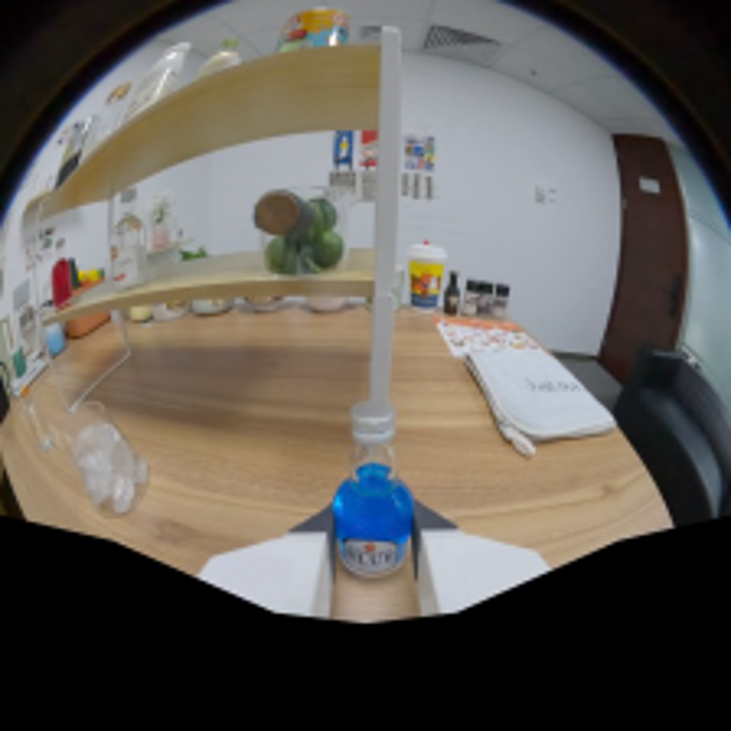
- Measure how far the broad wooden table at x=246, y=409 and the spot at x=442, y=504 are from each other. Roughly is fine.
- About 0.23 metres.
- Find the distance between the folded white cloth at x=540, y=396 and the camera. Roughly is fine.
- About 0.30 metres.
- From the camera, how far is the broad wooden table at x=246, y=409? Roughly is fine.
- About 0.30 metres.
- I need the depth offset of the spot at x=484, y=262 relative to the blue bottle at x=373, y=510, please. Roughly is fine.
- About 1.77 metres.
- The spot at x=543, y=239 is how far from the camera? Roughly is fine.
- About 1.73 metres.
